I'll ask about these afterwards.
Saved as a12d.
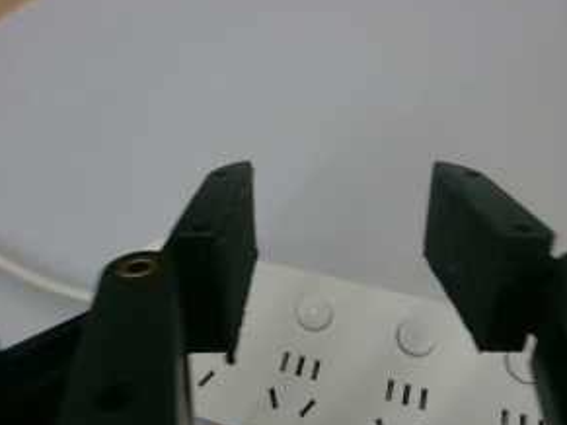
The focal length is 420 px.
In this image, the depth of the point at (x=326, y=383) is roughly 16.5 cm.
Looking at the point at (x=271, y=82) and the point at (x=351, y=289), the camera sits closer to the point at (x=351, y=289).
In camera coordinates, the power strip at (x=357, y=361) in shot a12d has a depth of 16.6 cm.
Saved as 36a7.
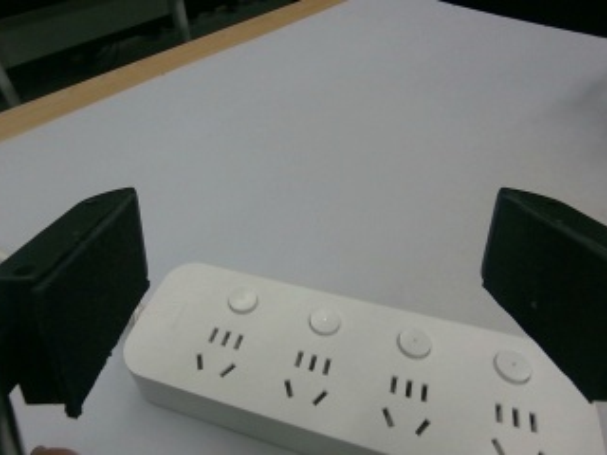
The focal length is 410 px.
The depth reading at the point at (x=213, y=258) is 26.9 cm.
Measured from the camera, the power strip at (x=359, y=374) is 18.2 cm away.
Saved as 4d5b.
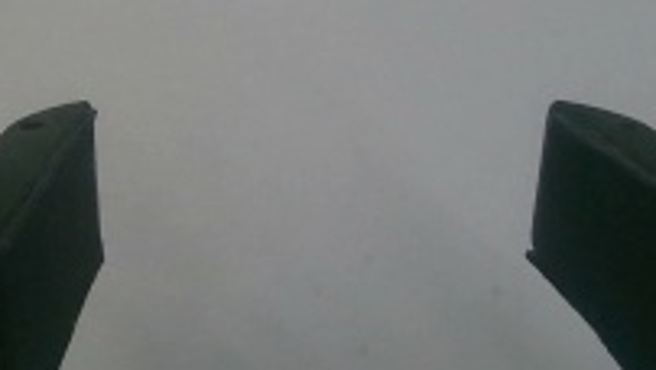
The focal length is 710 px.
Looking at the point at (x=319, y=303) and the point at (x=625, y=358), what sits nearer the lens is the point at (x=625, y=358).
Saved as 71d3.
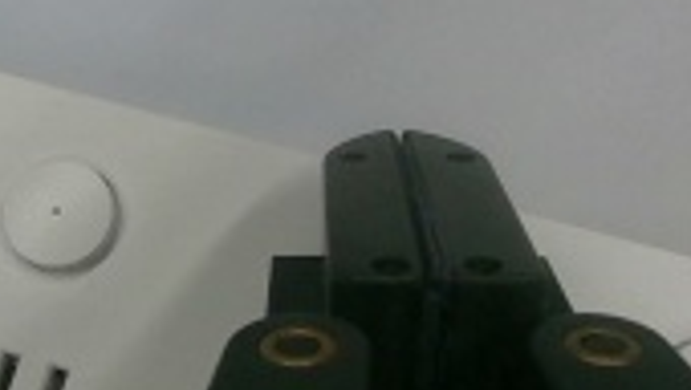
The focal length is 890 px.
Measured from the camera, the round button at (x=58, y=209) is 11.1 cm away.
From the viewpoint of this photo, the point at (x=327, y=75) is 15.4 cm away.
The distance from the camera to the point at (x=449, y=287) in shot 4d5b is 16.9 cm.
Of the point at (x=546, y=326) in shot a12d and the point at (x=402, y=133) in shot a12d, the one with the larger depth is the point at (x=402, y=133) in shot a12d.
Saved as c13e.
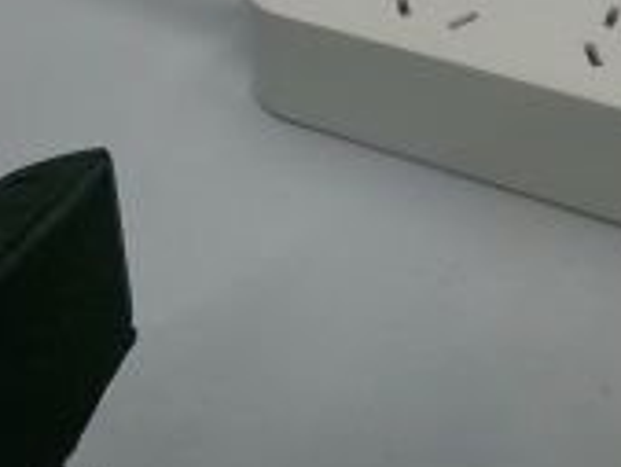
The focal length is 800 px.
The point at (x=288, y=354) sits 15.5 cm from the camera.
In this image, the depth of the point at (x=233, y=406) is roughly 14.9 cm.
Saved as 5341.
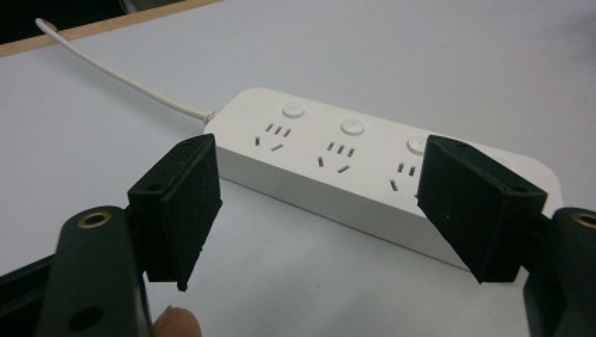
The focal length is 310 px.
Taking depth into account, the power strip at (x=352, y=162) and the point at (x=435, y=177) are 7.9 cm apart.
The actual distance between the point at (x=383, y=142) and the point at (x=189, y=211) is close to 13.5 cm.
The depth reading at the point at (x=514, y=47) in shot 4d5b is 21.9 cm.
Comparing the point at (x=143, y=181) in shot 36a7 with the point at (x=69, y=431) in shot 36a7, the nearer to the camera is the point at (x=69, y=431) in shot 36a7.
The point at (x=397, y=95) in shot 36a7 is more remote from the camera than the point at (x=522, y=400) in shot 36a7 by 24.6 cm.
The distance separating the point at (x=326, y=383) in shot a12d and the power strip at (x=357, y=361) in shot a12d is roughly 1.5 cm.
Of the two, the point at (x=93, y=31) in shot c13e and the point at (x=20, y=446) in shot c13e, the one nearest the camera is the point at (x=20, y=446) in shot c13e.
